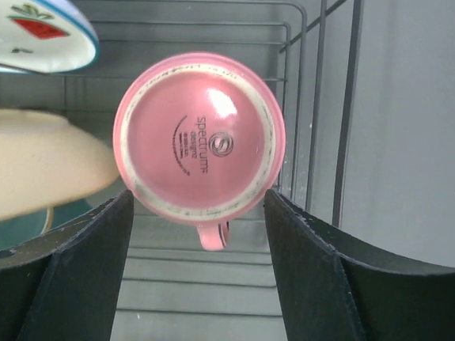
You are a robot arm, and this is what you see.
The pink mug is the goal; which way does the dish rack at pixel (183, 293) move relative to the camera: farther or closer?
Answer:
Closer.
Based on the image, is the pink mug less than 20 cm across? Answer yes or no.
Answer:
Yes.
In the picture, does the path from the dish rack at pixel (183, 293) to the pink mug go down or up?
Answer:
Up.
